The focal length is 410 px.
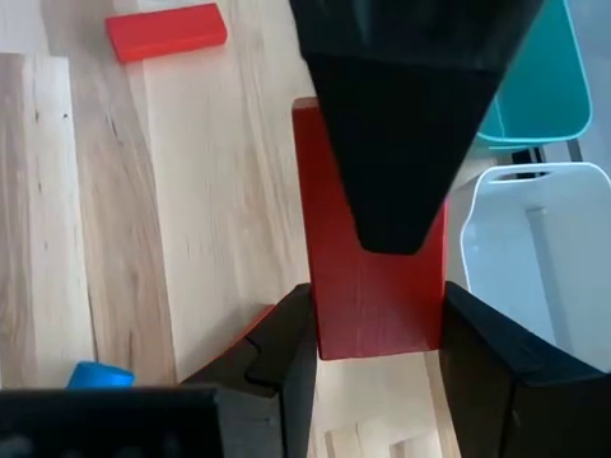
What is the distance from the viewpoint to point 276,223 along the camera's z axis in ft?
0.995

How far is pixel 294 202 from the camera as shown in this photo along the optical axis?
31.1 cm

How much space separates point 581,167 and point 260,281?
25.8 cm

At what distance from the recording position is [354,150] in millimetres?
60

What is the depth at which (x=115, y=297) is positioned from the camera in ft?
0.851

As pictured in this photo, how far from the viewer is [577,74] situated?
0.326 meters

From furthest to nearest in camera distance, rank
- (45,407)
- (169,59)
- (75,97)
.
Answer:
(169,59) → (75,97) → (45,407)

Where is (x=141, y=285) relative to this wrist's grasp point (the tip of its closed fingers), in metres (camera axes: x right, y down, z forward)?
(-0.120, 0.017, 0.158)

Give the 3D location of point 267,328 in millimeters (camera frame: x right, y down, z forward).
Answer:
(-7, 19, 79)

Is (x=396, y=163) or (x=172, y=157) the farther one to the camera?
(x=172, y=157)

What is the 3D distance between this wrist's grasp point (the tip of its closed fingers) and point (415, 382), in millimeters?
240

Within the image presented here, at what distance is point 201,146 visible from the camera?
0.970 feet

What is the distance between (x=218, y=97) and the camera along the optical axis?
1.007 ft

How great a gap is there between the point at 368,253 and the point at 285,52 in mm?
289

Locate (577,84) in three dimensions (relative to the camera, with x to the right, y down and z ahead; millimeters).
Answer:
(226, -120, 326)

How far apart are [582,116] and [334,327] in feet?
1.094

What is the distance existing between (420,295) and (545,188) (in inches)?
12.32

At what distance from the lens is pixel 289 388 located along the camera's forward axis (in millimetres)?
70

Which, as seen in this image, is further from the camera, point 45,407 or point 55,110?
point 55,110

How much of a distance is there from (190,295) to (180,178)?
7.9 cm

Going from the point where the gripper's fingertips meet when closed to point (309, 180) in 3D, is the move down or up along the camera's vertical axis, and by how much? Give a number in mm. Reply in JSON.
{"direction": "up", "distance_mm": 29}

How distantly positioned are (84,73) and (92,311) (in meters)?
0.155

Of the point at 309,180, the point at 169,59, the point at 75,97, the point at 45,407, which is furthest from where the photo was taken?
the point at 169,59

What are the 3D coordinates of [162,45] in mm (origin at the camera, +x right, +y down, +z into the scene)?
(-97, -125, 287)

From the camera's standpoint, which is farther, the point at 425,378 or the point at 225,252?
the point at 425,378

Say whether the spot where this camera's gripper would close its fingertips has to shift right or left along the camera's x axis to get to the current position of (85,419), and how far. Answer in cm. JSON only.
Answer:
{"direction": "left", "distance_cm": 3.8}

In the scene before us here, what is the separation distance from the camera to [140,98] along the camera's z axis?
11.37 inches
